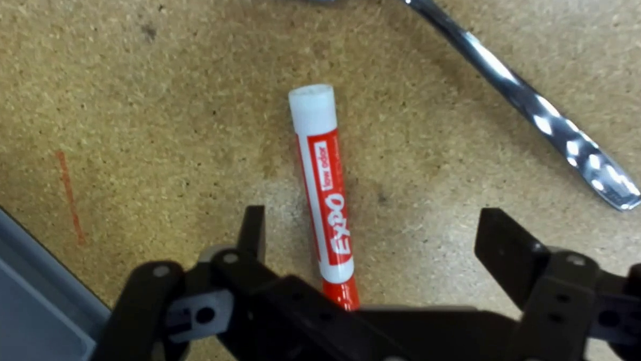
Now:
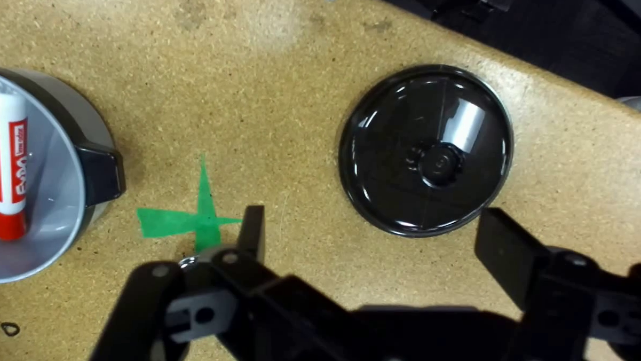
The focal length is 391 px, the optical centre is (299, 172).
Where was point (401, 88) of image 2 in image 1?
out of view
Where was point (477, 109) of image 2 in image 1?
out of view
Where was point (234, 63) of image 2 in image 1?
out of view
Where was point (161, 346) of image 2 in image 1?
on the gripper
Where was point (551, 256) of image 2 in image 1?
on the gripper
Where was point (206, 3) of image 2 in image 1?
out of view
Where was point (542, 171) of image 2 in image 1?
out of view
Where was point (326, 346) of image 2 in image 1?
on the gripper
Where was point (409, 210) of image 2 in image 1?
out of view
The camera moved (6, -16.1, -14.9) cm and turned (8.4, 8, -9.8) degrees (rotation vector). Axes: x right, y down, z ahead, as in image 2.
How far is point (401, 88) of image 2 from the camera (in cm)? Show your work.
Match in image 1: out of view, so can't triangulate
Estimated depth: about 25.8 cm
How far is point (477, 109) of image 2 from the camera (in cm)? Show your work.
Match in image 1: out of view, so can't triangulate
Estimated depth: about 26.2 cm
